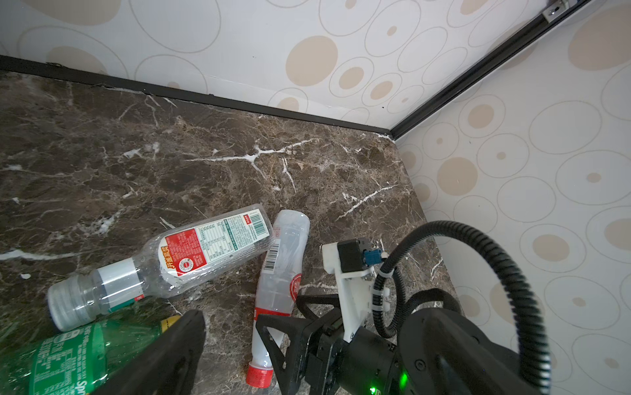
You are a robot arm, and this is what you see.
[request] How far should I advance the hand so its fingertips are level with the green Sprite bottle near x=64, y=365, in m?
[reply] 0.03 m
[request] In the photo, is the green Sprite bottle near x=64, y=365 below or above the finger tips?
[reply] below
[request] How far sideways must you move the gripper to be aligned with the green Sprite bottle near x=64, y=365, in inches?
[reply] 7 in left
